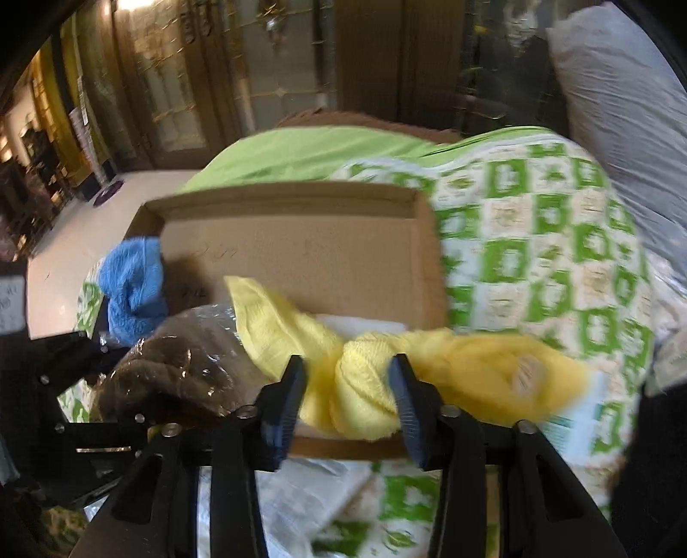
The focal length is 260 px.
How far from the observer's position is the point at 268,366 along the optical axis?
0.124m

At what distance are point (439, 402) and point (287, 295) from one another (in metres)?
0.136

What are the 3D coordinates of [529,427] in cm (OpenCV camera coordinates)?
(5.7, 4.2, 6.5)

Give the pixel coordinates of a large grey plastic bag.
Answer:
(622,128)

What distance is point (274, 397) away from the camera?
0.282ft

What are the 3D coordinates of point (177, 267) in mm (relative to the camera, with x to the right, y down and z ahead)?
(-149, -25, 201)

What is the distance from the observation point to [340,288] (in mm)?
193

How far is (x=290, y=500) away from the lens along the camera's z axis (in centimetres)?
11.9

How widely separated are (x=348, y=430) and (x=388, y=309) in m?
0.095

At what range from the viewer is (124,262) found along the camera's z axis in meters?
0.165

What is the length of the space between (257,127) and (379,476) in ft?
4.047

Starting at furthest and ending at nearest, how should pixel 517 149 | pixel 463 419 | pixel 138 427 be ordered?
1. pixel 517 149
2. pixel 138 427
3. pixel 463 419

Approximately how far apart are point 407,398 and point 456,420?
0.019 meters

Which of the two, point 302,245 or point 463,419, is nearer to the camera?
point 463,419

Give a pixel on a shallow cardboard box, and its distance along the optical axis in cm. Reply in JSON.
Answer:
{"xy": [300, 197], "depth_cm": 22.4}

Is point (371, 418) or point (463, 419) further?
point (371, 418)

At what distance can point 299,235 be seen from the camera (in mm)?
212

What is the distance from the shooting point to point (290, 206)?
0.226 meters

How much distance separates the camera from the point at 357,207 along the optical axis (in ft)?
0.742

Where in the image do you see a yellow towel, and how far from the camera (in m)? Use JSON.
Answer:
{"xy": [365, 386], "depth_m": 0.106}

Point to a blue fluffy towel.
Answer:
(133,283)
